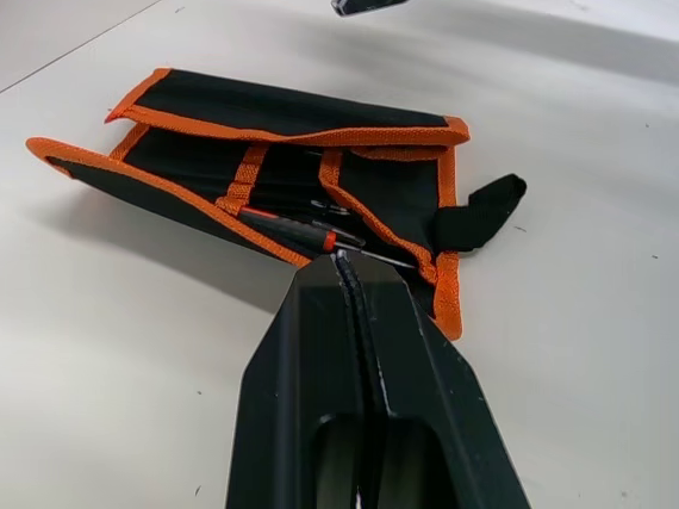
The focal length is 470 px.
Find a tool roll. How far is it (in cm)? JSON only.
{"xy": [222, 156], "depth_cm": 21.9}
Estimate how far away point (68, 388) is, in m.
0.15
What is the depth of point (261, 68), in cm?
28.1
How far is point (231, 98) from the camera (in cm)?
23.4
